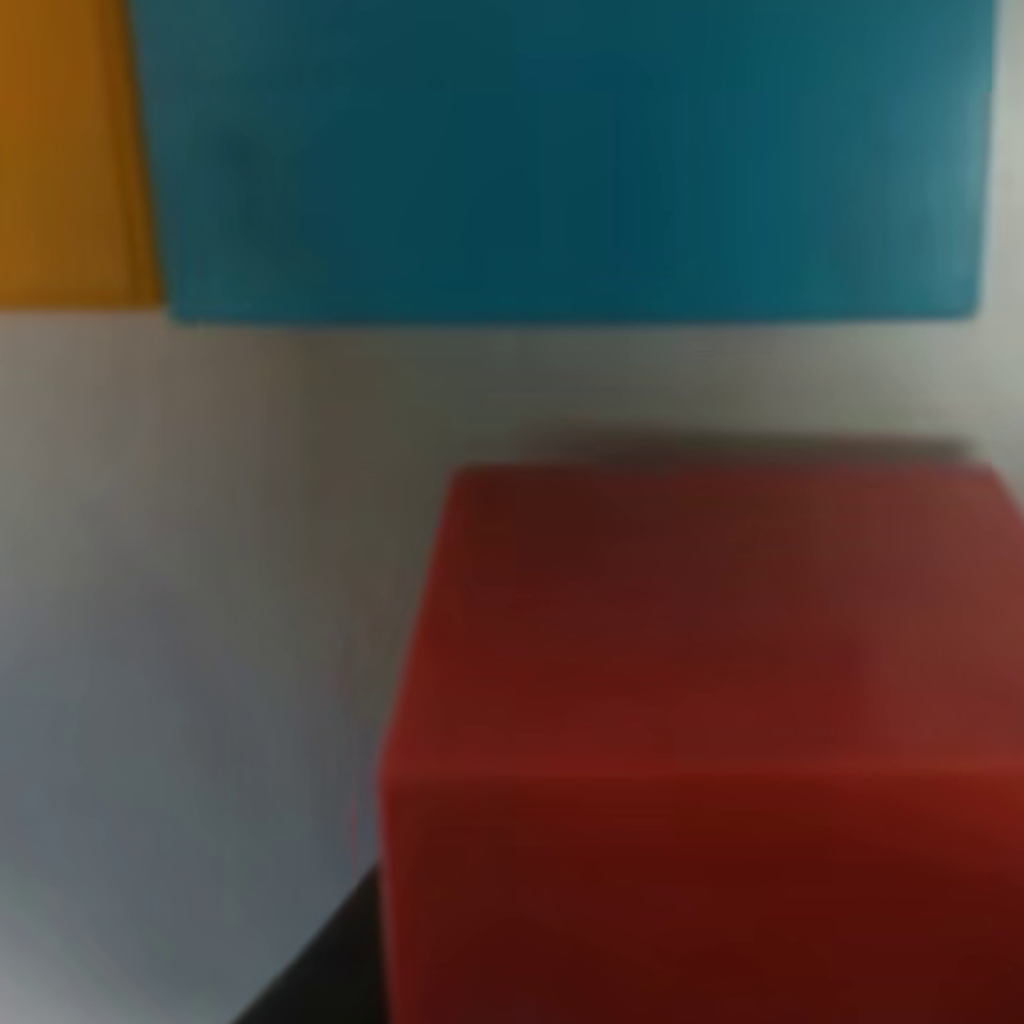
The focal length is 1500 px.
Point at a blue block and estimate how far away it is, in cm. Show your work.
Position in the image: (576, 122)
Edge pixels: (145, 128), (988, 128)
Span in the image = 988 - 145 = 843 px
Real span ≈ 4.1 cm
Depth = focal length × real span / span in the image = 1500 × 4.1 / 843 = 7.3 cm
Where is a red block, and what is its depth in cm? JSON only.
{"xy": [772, 779], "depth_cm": 7.7}
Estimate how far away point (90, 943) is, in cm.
12.9
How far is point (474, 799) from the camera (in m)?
0.077
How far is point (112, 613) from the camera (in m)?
0.119
